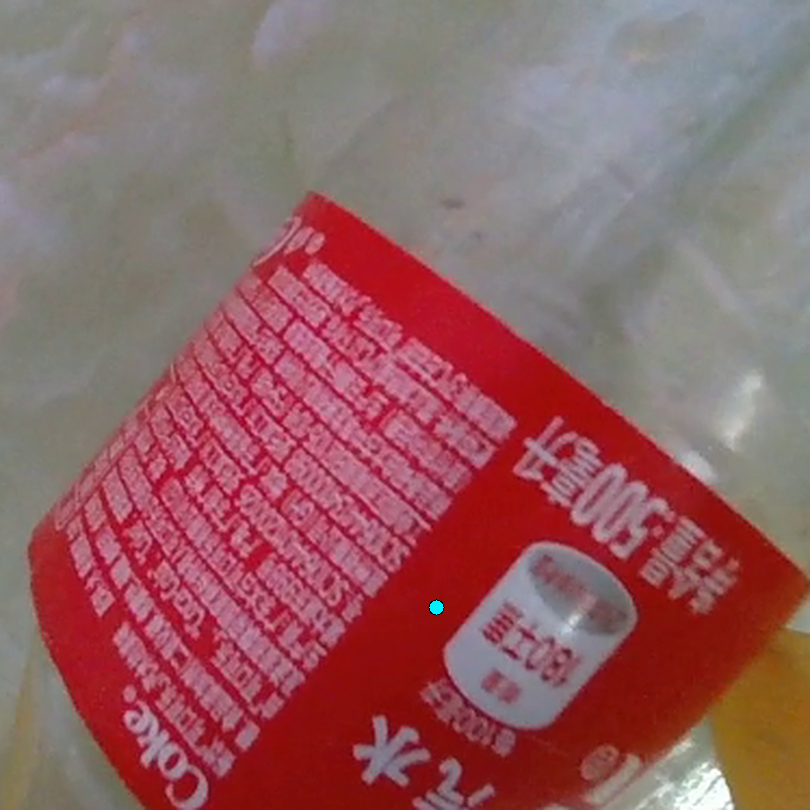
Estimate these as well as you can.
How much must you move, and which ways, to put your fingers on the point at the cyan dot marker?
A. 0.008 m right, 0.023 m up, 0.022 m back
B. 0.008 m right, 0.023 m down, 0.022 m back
A
